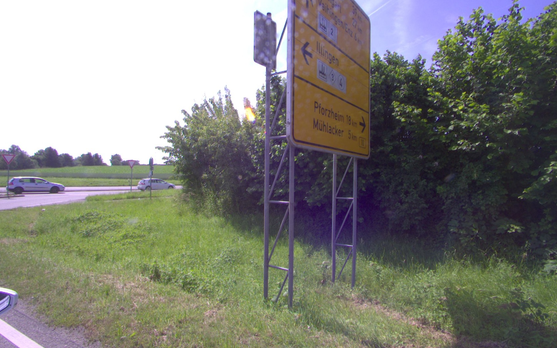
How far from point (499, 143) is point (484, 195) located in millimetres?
1134

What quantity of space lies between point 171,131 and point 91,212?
19.1ft

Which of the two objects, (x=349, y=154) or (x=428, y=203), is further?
(x=428, y=203)

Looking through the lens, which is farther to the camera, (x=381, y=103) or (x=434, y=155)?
(x=381, y=103)

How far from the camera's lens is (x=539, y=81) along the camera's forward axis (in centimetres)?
522

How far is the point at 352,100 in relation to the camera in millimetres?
5054

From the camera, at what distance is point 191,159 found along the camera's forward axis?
14820mm

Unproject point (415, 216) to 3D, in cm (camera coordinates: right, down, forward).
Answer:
(309, 93, 673)

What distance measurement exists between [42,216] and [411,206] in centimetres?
1323

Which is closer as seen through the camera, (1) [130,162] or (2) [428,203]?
(2) [428,203]

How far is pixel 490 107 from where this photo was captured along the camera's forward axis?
257 inches

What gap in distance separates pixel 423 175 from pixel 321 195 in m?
2.64

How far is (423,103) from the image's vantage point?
758 cm

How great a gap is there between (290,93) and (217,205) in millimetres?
9240

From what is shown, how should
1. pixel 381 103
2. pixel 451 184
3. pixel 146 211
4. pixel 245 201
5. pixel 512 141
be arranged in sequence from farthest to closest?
pixel 146 211, pixel 245 201, pixel 381 103, pixel 451 184, pixel 512 141

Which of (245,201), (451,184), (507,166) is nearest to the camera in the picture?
(507,166)

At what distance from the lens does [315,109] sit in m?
4.05

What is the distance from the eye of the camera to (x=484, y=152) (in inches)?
253

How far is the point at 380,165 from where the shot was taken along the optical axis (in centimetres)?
798

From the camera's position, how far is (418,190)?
6.99 meters

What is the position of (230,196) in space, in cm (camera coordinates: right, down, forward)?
(-185, 83, 1162)

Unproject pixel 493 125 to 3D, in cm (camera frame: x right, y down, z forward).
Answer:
(396, -86, 546)

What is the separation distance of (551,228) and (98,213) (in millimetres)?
13366
